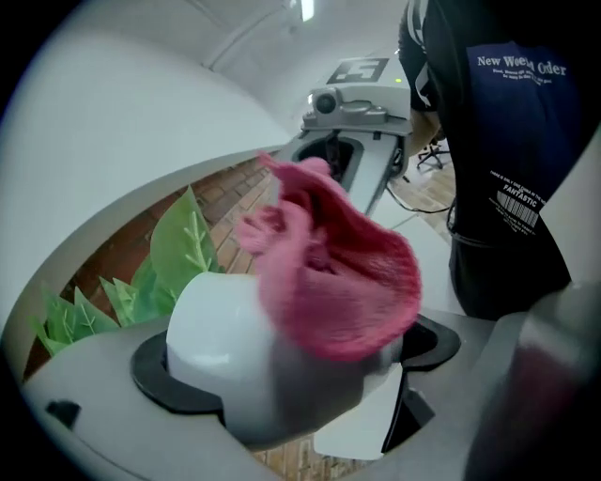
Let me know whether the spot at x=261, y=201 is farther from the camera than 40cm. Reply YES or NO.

YES.

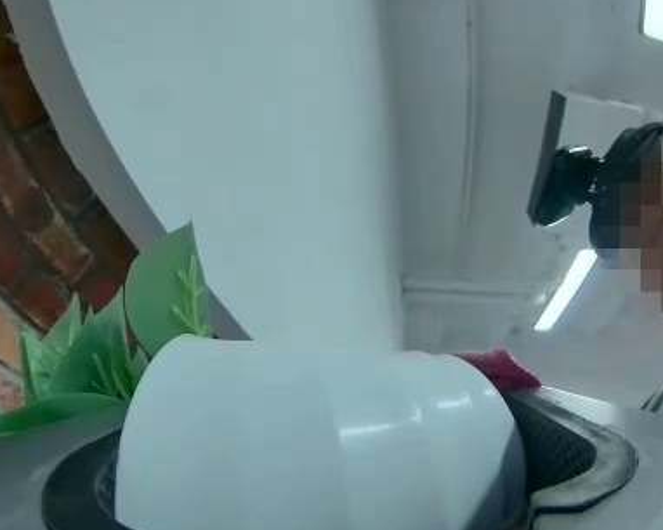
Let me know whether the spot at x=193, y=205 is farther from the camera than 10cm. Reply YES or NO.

YES.

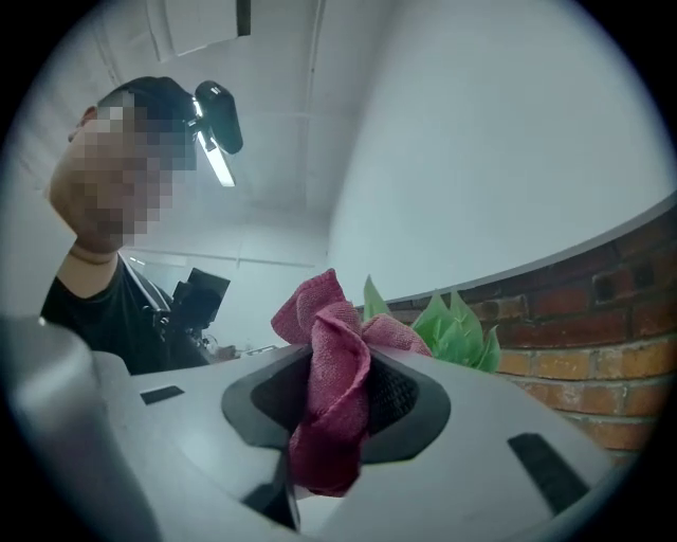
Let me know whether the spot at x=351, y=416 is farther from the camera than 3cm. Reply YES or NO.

YES.

